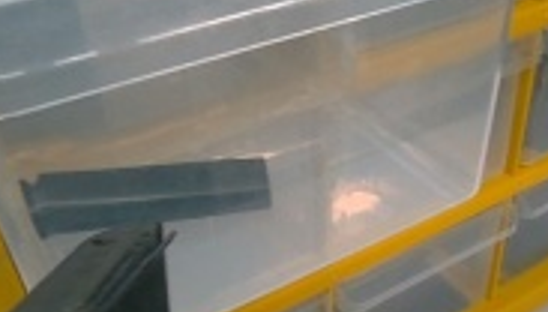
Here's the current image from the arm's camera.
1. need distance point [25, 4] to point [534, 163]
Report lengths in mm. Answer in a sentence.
The 3D distance between point [25, 4] and point [534, 163] comes to 315 mm.
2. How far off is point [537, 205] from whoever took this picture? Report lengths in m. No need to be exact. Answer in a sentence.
Along the camera's viewing axis, point [537, 205] is 0.35 m out.
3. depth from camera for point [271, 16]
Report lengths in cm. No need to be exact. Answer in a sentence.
From the lens, point [271, 16] is about 10 cm away.
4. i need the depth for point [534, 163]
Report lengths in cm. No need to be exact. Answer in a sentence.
The estimated depth of point [534, 163] from the camera is 35 cm.
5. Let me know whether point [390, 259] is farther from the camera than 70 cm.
no
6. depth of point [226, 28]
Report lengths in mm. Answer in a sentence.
The camera is separated from point [226, 28] by 99 mm.
